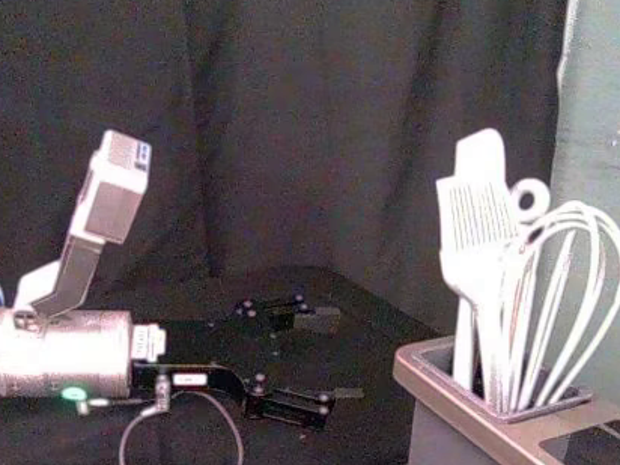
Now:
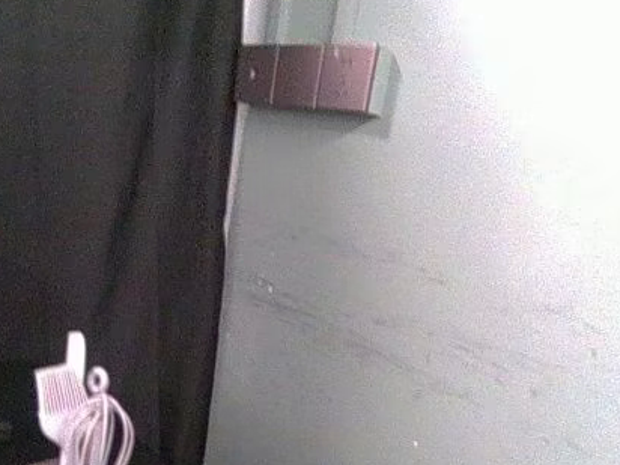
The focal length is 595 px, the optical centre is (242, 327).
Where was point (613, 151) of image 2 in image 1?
out of view
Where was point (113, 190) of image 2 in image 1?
[409, 42]
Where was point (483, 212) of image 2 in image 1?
out of view
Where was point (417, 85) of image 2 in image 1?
out of view
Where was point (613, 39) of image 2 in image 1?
out of view
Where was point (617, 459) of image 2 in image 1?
out of view
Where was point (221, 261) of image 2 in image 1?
[552, 122]
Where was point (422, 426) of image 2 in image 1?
out of view
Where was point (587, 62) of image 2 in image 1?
out of view
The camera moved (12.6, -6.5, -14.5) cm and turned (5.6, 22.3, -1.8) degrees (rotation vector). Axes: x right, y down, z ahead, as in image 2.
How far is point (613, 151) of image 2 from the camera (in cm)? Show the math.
Match in image 1: out of view, so can't triangulate
Depth by eye ≈ 63.1 cm
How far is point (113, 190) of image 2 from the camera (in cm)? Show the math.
Match in image 1: (409, 42)
Lens distortion: small
Without the rotation = (409, 42) rotated by (-5.6, -22.3, 1.8) degrees = (178, 120)
Disparity in y = 120 - 190 = -70 px
Pixels from centre = 120 - 327 = -207 px
Depth = (focal length * move down - pixels from centre * move ahead) / disparity = (595 * (-6.5) - (-207) * (-14.5)) / (-70) = (-3867.5 - 3001.5) / (-70) = -6869 / (-70) = 98.1 cm
